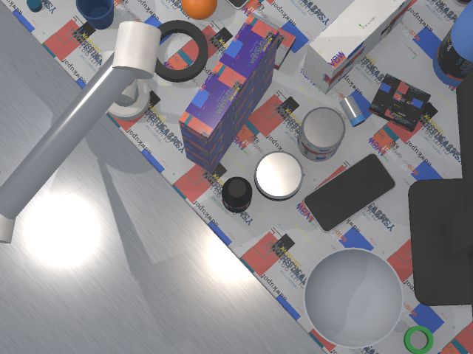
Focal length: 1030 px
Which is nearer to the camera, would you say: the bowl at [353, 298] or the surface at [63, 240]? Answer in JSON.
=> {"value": "bowl at [353, 298]"}
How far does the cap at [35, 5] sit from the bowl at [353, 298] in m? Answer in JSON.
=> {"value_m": 0.76}
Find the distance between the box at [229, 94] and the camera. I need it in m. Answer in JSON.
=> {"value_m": 1.53}
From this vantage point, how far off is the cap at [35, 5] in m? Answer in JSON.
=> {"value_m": 1.84}
